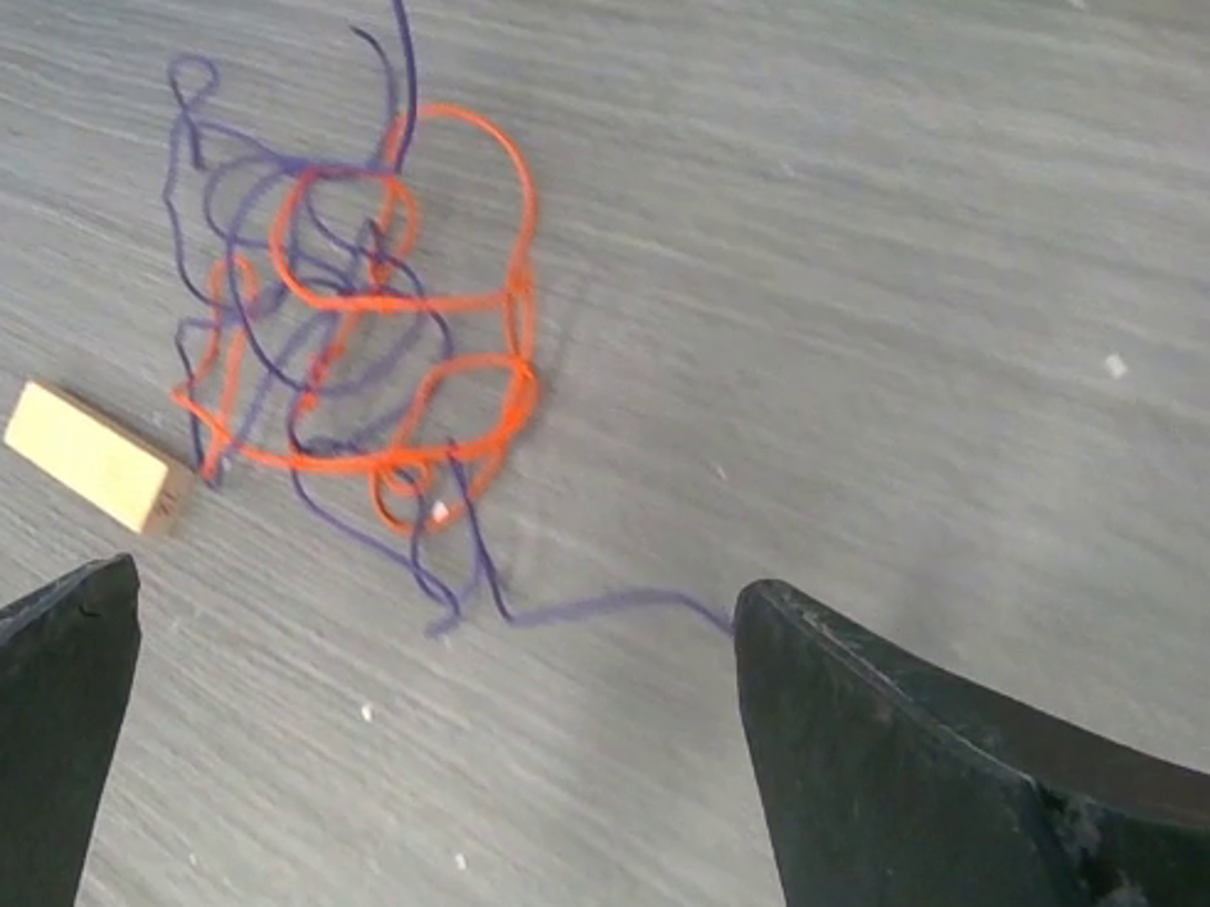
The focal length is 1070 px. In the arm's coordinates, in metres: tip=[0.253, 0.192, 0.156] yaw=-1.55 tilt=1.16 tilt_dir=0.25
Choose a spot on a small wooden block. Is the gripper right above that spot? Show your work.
Small wooden block: at (65, 435)
Where the gripper would land: (692, 650)
Offset right in the image ~ -0.207 m
Offset up in the image ~ 0.076 m
Image right, in the arm's axes = (cos(yaw), sin(yaw)) = (cos(-1.55), sin(-1.55)) = (0.021, -1.000)
Image up, in the arm's axes = (-sin(yaw), cos(yaw)) = (1.000, 0.021)
Move = offset right * image right + offset up * image up = -0.207 * (0.021, -1.000) + 0.076 * (1.000, 0.021) = (0.072, 0.209) m
Goal = tip + move = (0.253, 0.192) + (0.072, 0.209) = (0.325, 0.401) m
Length of the move = sqrt(0.072**2 + 0.209**2) = 0.221 m
Lined up (within 0.02 m)? 0.221 >= 0.02, so no
